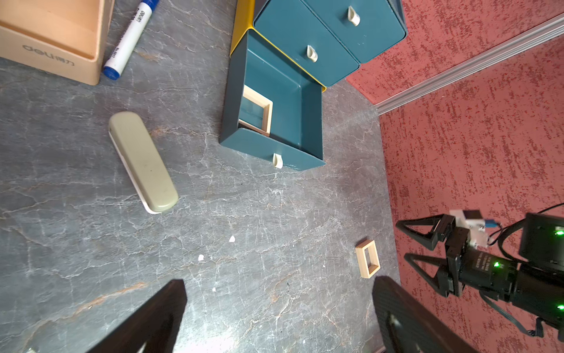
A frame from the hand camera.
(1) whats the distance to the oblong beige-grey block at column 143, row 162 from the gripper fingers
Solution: 189 millimetres
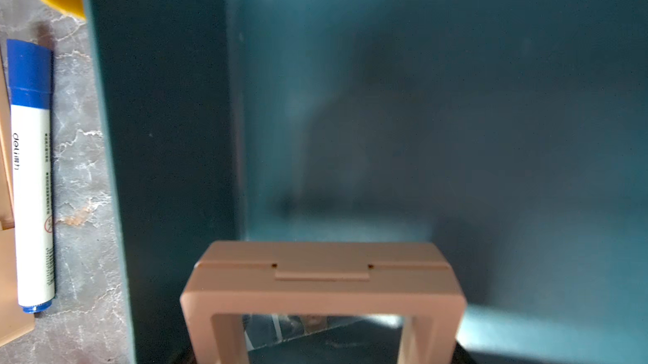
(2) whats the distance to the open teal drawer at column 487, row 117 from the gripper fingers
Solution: 95 millimetres
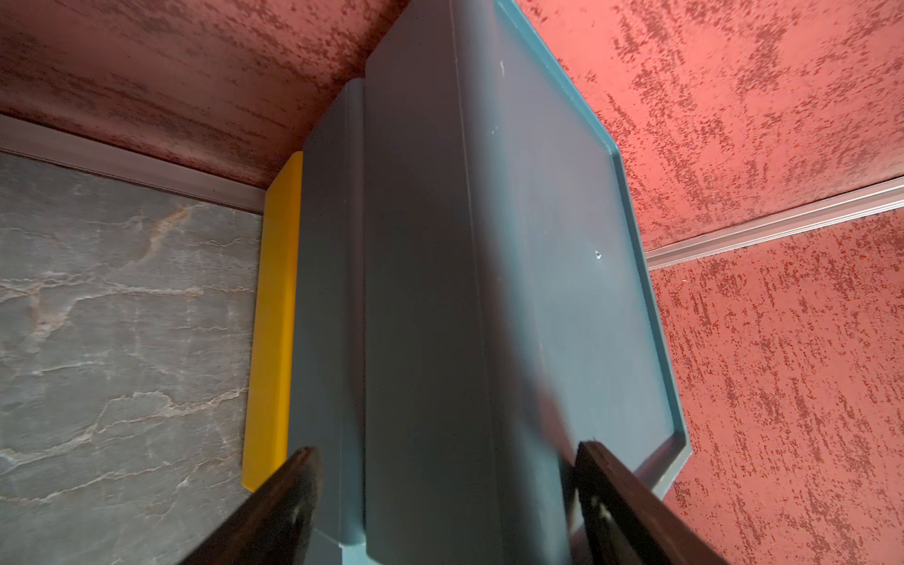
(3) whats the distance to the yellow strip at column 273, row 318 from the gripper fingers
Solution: 158 millimetres
